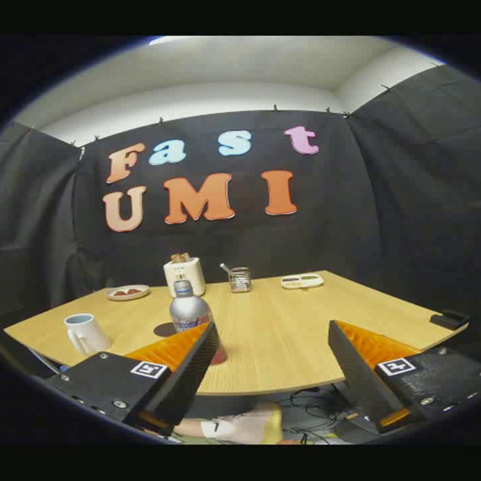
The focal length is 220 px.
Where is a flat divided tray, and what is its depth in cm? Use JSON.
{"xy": [302, 281], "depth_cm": 79.7}
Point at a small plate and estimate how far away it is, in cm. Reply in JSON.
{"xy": [127, 292], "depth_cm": 78.8}
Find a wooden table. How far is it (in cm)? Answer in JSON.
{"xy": [286, 334], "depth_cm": 43.1}
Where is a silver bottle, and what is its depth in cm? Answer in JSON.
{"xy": [189, 311], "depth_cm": 28.8}
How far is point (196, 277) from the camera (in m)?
0.75
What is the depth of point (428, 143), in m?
0.65
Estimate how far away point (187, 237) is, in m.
0.99
